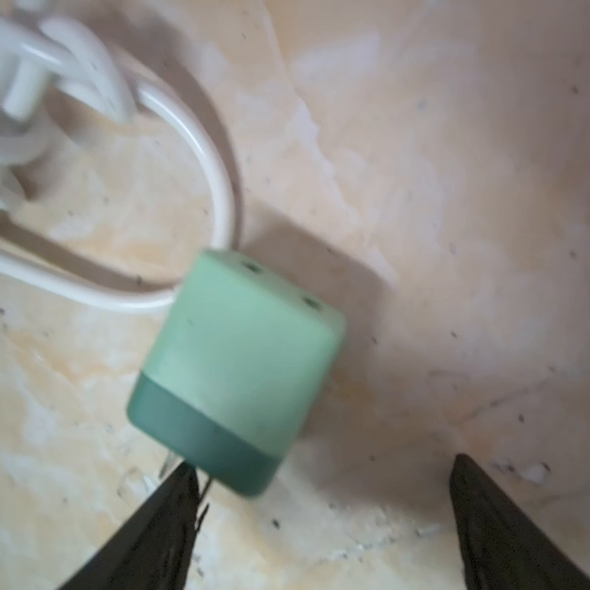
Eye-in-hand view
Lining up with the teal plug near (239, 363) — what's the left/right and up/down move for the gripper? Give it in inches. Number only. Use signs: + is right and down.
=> (-0.7, -1.6)
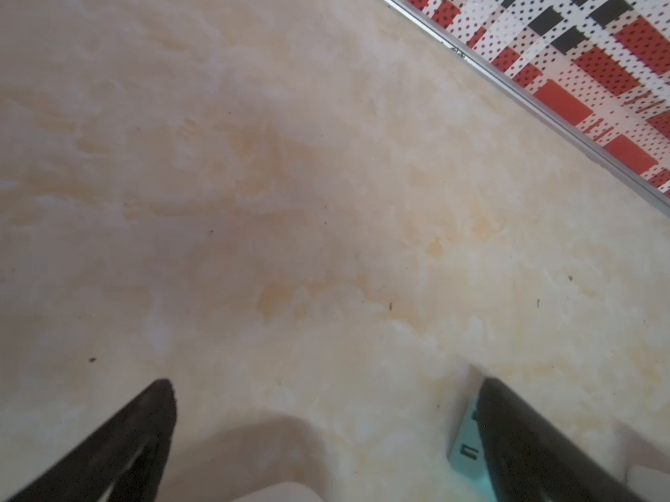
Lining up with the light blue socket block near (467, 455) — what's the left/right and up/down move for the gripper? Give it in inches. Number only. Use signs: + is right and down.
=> (+3.2, +4.2)
